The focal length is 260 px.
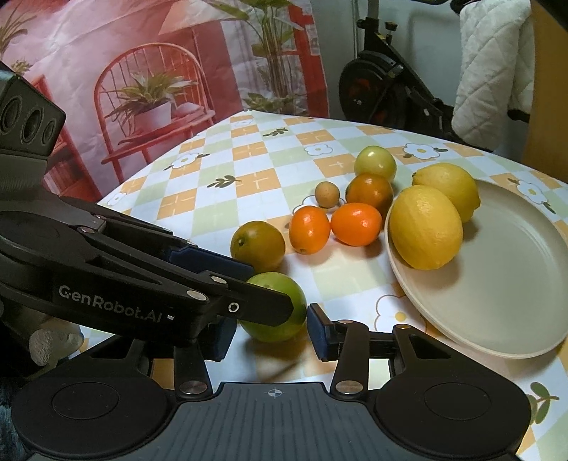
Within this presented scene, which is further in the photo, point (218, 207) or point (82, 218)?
point (218, 207)

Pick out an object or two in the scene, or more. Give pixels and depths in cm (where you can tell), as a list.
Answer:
- green round fruit [277, 284]
- beige plate [497, 284]: 15.1 cm

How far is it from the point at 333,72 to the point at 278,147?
4.001 feet

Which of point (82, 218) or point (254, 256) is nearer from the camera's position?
point (82, 218)

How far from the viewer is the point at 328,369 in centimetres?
15.3

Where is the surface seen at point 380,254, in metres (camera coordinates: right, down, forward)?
(0.089, 0.005, 0.209)

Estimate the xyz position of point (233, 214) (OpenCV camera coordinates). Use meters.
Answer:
(-0.043, -0.037, 0.287)

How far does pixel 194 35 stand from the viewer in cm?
66.1

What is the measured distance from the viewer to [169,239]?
156mm

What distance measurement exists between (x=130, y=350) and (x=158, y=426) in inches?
1.60

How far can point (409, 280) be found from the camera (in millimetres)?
170

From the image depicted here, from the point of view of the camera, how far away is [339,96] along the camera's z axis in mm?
1262

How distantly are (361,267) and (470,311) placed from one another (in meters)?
0.096

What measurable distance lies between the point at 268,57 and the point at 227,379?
1.042m

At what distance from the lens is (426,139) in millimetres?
348

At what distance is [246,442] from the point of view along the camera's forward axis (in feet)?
0.128

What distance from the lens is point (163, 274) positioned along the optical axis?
0.096m

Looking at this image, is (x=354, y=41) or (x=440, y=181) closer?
(x=440, y=181)
